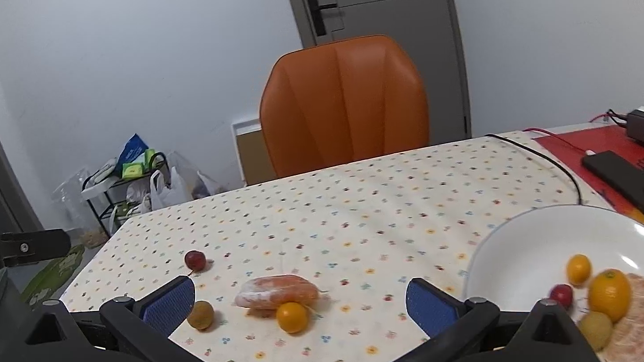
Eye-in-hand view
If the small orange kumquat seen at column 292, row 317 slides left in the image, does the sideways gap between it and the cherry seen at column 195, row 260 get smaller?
yes
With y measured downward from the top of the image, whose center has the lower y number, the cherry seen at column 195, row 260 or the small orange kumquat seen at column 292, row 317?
the cherry
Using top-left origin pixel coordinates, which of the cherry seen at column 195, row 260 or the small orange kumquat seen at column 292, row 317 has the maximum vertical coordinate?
the small orange kumquat
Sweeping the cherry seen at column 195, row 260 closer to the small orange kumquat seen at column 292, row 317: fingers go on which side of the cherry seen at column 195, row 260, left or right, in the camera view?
left
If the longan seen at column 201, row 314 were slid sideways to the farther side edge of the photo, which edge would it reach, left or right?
right
